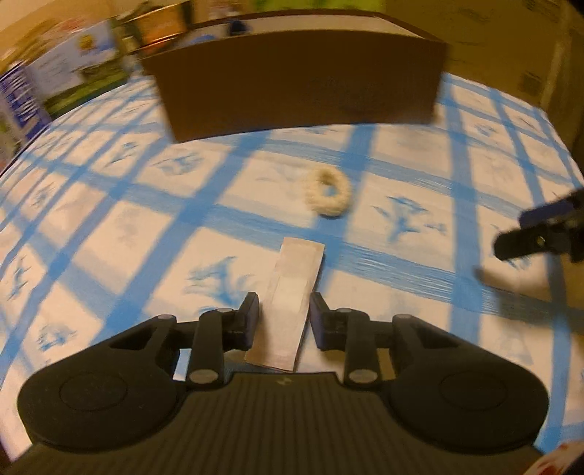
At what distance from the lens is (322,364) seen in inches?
5.73

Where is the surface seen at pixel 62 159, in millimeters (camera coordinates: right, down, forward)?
(-385, -125, 345)

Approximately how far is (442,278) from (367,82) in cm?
21.8

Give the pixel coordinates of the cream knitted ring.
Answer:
(329,197)

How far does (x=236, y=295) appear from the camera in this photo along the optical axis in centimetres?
18.3

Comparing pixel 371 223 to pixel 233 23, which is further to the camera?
pixel 233 23

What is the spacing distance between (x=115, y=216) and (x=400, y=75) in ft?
1.128

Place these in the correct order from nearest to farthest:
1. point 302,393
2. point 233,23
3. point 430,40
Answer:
1. point 302,393
2. point 430,40
3. point 233,23

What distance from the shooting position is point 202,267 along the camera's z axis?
0.652ft

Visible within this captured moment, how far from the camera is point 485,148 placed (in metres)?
0.269

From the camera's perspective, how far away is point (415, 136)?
11.18 inches

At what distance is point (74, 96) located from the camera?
0.506 meters

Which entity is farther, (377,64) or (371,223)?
(377,64)

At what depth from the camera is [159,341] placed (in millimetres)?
75

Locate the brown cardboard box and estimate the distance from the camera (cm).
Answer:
[296,88], 26.6 cm

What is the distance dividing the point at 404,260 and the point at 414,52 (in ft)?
0.742

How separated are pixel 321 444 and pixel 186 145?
32.3 centimetres

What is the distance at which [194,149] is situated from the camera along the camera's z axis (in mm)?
295

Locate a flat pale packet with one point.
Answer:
(288, 298)

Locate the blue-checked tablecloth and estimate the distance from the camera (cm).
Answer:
[110,227], 23.2 cm

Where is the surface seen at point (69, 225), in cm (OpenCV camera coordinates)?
(-24.5, -0.7, 24.0)
